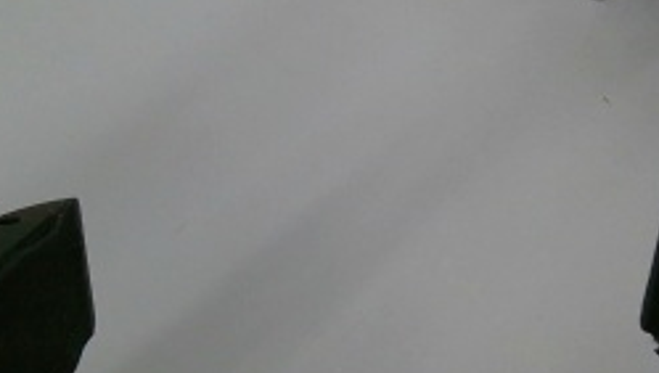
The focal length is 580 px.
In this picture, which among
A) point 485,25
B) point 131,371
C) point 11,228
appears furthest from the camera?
point 485,25

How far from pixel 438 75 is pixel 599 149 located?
0.270ft

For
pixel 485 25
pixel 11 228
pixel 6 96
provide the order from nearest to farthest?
pixel 11 228 < pixel 6 96 < pixel 485 25

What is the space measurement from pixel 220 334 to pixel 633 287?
0.175m

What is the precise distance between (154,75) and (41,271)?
162mm

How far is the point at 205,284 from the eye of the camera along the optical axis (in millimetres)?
204

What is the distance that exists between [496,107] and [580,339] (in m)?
0.105

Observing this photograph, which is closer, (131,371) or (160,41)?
(131,371)

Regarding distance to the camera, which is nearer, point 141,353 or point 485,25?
point 141,353

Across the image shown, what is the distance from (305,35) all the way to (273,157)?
0.058m

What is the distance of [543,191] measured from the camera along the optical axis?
248 mm

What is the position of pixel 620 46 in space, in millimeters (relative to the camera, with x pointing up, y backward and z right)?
(69, -285, 143)

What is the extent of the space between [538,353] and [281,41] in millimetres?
165

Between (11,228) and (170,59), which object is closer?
(11,228)

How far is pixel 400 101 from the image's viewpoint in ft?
0.811

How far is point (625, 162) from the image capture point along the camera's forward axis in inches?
10.37

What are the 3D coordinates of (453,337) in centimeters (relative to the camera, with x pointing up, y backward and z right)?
(-5.8, -21.8, 4.8)

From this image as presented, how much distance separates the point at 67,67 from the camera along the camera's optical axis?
0.220 metres

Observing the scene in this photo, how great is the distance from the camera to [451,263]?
22.8 cm

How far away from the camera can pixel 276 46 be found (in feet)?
0.796

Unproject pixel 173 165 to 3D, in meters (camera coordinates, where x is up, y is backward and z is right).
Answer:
(0.008, -0.216, -0.058)

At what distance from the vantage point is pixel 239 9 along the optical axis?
0.803 ft

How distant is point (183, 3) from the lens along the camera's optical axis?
9.44 inches
